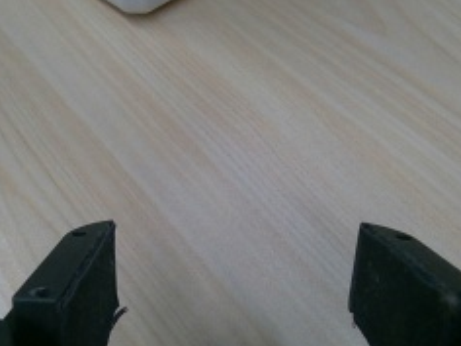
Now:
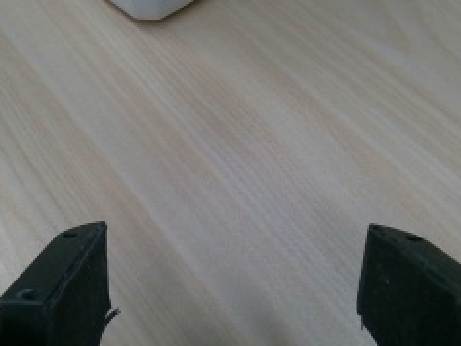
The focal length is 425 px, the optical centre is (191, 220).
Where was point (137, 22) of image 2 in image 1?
[128, 16]
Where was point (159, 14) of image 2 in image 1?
[147, 8]
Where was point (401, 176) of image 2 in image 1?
[381, 148]
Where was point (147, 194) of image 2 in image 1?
[140, 171]
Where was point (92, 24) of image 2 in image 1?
[85, 19]
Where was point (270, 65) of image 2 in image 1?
[254, 51]
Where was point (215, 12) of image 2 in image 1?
[201, 5]
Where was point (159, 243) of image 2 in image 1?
[152, 215]
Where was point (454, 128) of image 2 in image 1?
[430, 102]
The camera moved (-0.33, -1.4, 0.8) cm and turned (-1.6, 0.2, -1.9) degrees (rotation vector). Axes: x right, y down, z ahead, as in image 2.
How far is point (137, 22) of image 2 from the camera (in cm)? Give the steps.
In image 1: (128, 16)
Lens distortion: small
Corrected for the turn = (128, 16) rotated by (1.6, -0.2, 1.9) degrees = (133, -1)
Parallax in y = -1 - 22 = -23 px
Pixels from centre = -1 - 220 = -221 px
Depth = (focal length * move down - pixels from centre * move ahead) / parallax = (425 * (-1.4) - (-221) * 0.8) / (-23) = (-595 - (-176.8)) / (-23) = -418.2 / (-23) = 18.2 cm
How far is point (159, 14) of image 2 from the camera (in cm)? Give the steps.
In image 1: (147, 8)
Lens distortion: small
Corrected for the turn = (147, 8) rotated by (1.6, -0.2, 1.9) degrees = (152, -9)
Parallax in y = -9 - 14 = -23 px
Pixels from centre = -9 - 220 = -229 px
Depth = (focal length * move down - pixels from centre * move ahead) / parallax = (425 * (-1.4) - (-229) * 0.8) / (-23) = (-595 - (-183.2)) / (-23) = -411.8 / (-23) = 17.9 cm
